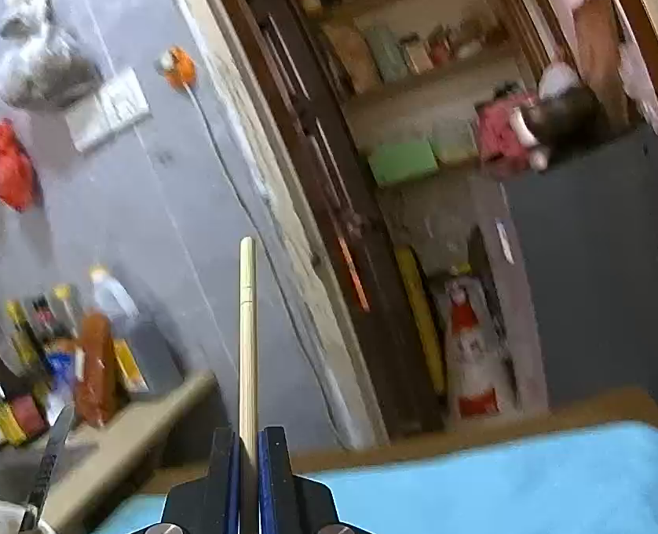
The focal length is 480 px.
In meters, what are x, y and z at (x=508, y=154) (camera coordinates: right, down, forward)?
(0.615, -0.383, 1.528)

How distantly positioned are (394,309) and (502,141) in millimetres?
690

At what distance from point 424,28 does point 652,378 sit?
1574mm

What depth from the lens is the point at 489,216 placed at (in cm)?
127.6

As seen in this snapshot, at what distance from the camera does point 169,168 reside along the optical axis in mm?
770

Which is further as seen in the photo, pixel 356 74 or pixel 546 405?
pixel 356 74

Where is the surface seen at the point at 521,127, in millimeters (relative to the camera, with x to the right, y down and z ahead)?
(575, -412, 1299)

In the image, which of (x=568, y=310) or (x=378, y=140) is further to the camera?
(x=378, y=140)

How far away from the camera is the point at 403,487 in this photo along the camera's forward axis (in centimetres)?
33.5

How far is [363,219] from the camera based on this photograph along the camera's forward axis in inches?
60.98

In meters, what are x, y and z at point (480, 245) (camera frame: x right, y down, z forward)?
(0.529, -0.083, 1.629)

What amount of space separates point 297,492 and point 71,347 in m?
0.896

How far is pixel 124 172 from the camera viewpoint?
0.788m

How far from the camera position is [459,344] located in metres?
1.679

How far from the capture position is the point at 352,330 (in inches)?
32.69

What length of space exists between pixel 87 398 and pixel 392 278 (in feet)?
3.488

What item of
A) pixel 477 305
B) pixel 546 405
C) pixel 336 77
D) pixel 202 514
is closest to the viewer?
pixel 202 514

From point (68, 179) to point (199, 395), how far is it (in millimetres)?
481

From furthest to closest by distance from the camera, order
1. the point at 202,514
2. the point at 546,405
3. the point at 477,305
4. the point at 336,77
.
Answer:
1. the point at 336,77
2. the point at 477,305
3. the point at 546,405
4. the point at 202,514

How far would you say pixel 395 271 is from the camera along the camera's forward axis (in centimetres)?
158.4

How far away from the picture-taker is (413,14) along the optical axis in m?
1.856

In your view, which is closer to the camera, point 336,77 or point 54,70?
point 54,70

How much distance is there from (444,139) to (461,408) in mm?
1052
